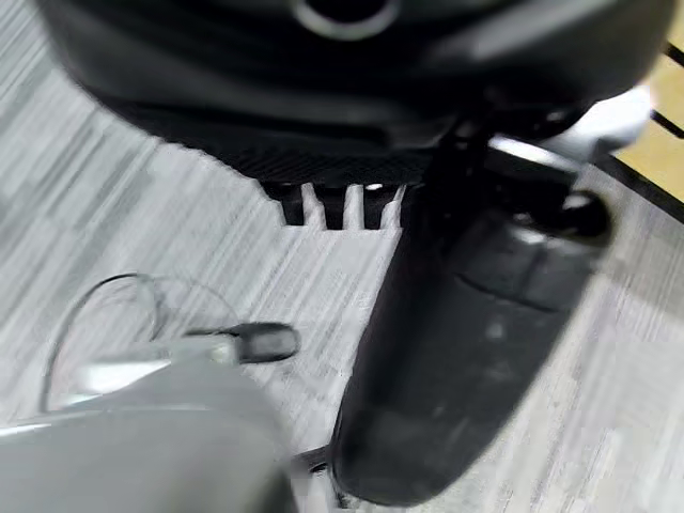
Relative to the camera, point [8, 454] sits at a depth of 125 millimetres.
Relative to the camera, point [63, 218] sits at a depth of 566 millimetres.
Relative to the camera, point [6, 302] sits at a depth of 538 millimetres.
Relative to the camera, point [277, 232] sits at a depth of 603 millimetres.
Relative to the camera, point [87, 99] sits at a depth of 596 millimetres.
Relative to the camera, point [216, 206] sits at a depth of 597 millimetres.
